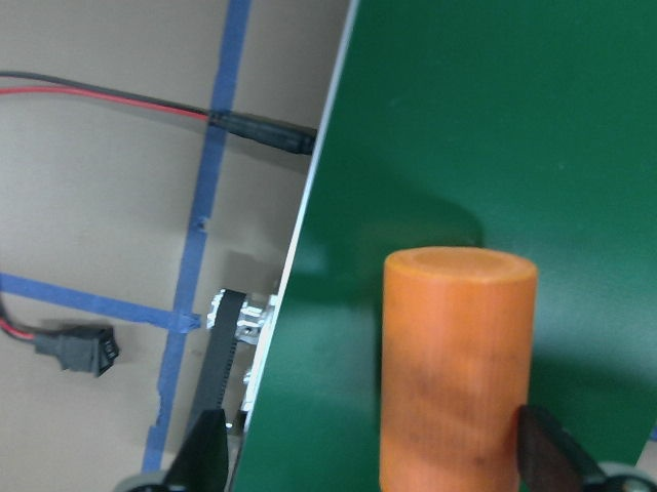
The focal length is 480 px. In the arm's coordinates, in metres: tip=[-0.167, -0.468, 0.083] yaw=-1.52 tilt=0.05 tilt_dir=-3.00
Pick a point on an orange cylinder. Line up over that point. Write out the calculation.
Orange cylinder: pixel (457, 302)
Where the gripper would land: (365, 397)
Gap right in the picture ≈ 0.023 m
Gap up in the picture ≈ 0.045 m
Picture right, in the arm's axes = (cos(yaw), sin(yaw)) = (cos(-1.52), sin(-1.52)) = (0.051, -0.999)
Picture up, in the arm's axes = (-sin(yaw), cos(yaw)) = (0.999, 0.051)
Move = gap right × picture right + gap up × picture up = 0.023 × (0.051, -0.999) + 0.045 × (0.999, 0.051) = (0.046, -0.021) m
Goal = tip + move = (-0.167, -0.468) + (0.046, -0.021) = (-0.121, -0.489) m
Length of the move = √(0.046² + (-0.021)²) = 0.051 m
Lined up already (within 0.02 m)? 0.051 ≥ 0.02, so no
